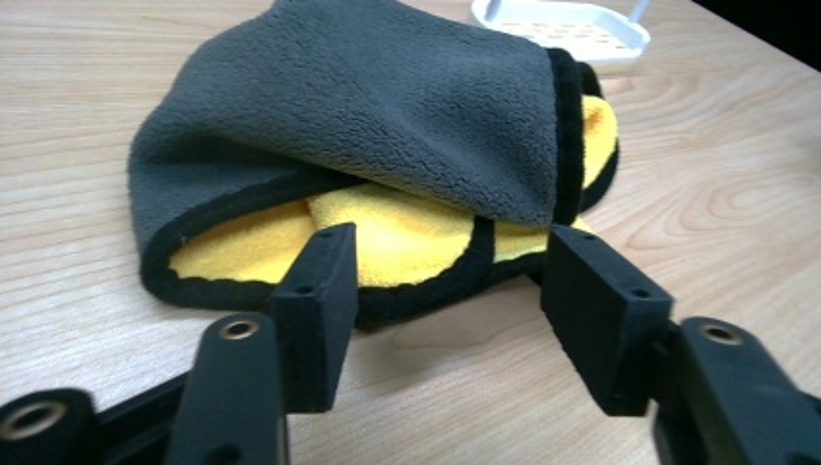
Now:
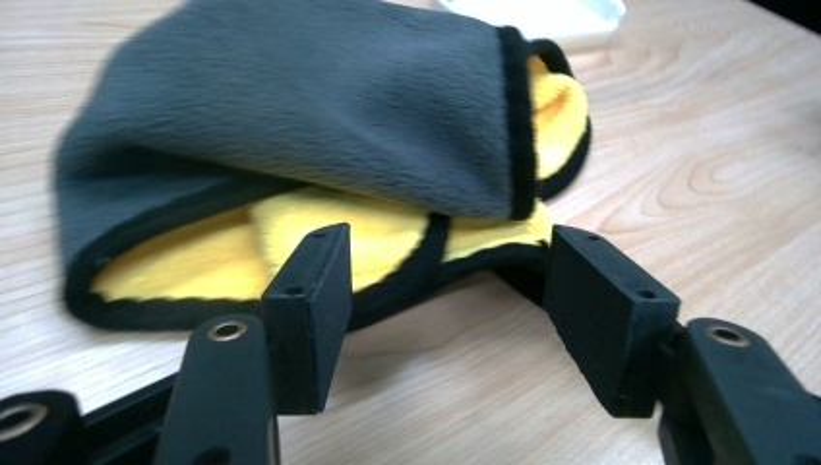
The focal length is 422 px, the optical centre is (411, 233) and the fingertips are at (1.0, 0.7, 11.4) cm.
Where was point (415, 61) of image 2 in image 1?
[473, 74]
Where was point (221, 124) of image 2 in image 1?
[299, 120]
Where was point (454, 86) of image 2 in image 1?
[509, 100]
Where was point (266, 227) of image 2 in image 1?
[324, 220]
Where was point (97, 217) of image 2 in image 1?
[172, 200]
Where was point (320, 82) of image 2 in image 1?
[385, 88]
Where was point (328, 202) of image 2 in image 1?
[383, 200]
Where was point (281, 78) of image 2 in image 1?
[354, 82]
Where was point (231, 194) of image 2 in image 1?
[296, 186]
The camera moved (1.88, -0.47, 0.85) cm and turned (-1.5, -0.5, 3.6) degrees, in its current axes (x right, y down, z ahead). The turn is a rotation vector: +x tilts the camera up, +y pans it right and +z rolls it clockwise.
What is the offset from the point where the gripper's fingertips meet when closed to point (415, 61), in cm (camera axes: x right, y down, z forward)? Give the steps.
In image 1: (473, 74)
Lens distortion: small
Without the rotation = (473, 74) rotated by (1.5, 0.5, -3.6) degrees = (467, 57)
Disparity in x = 467 - 415 = 52 px
Pixels from centre = 467 - 411 = 56 px
Depth = (focal length × move right - pixels from centre × move ahead) / disparity = (422 × 1.88 - 56 × 0.85) / 52 = (793.36 - 47.6) / 52 = 745.76 / 52 = 14.3 cm
Right of the camera = (x - centre x) × depth / focal length = (415 - 411) × 14.3 / 422 = 0.1 cm
Down from the camera = (y - centre y) × depth / focal length = (61 - 233) × 14.3 / 422 = -5.8 cm
Offset = (right, down, depth) - fingertips = (0.1, -5.8, 14.3) - (1.0, 0.7, 11.4) = (-0.9, -6.5, 2.9) cm
Between the fingers? no
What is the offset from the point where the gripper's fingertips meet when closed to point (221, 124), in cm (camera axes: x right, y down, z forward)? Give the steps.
In image 1: (299, 120)
Lens distortion: small
Without the rotation = (299, 120) rotated by (1.5, 0.5, -3.6) degrees = (295, 116)
Disparity in x = 295 - 221 = 74 px
Pixels from centre = 295 - 411 = -116 px
Depth = (focal length × move right - pixels from centre × move ahead) / disparity = (422 × 1.88 - (-116) × 0.85) / 74 = (793.36 - (-98.6)) / 74 = 891.96 / 74 = 12.1 cm
Right of the camera = (x - centre x) × depth / focal length = (221 - 411) × 12.1 / 422 = -5.4 cm
Down from the camera = (y - centre y) × depth / focal length = (124 - 233) × 12.1 / 422 = -3.1 cm
Offset = (right, down, depth) - fingertips = (-5.4, -3.1, 12.1) - (1.0, 0.7, 11.4) = (-6.4, -3.8, 0.7) cm
Between the fingers? no
